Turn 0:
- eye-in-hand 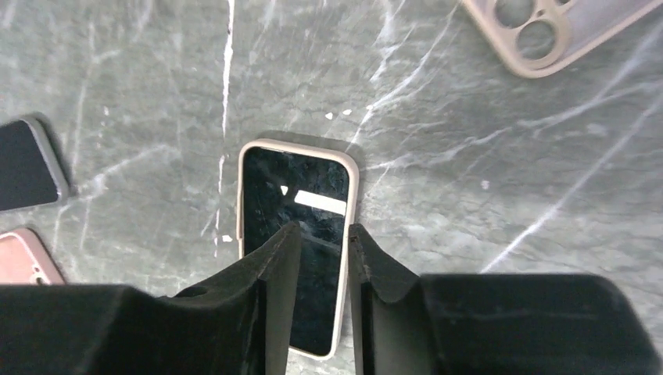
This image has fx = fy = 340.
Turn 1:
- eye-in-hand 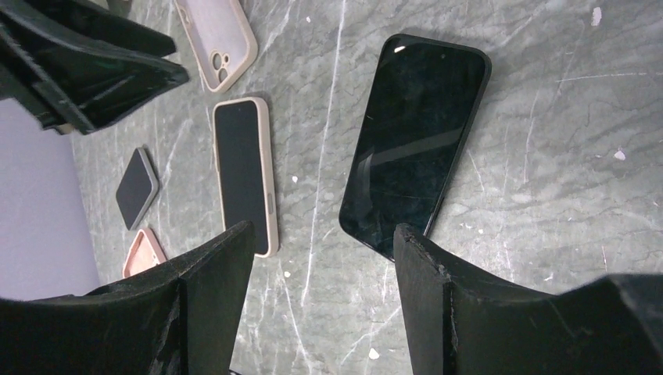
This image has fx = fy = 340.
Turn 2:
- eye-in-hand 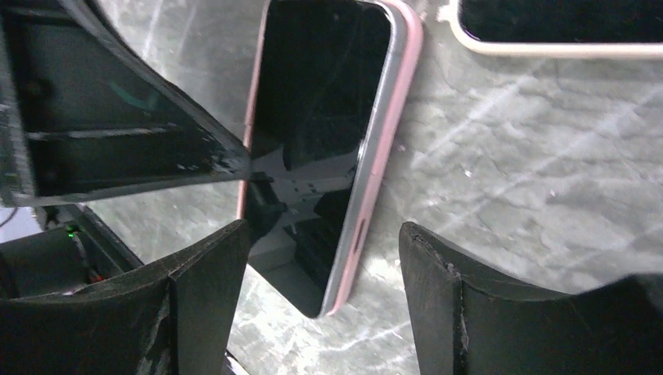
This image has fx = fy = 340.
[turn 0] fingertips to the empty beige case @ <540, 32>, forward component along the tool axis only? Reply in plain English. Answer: Approximately 0.069 m.
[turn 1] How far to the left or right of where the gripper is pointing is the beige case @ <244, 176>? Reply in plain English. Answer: Around 0.084 m left.
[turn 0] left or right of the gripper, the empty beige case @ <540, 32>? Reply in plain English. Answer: Right, as far as I can tell.
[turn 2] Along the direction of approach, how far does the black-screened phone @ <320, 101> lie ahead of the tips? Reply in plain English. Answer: Around 0.035 m forward.
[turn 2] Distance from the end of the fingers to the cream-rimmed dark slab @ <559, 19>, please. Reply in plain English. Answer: The cream-rimmed dark slab @ <559, 19> is 0.110 m away.
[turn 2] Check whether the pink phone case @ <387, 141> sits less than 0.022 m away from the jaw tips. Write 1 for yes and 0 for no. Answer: 0
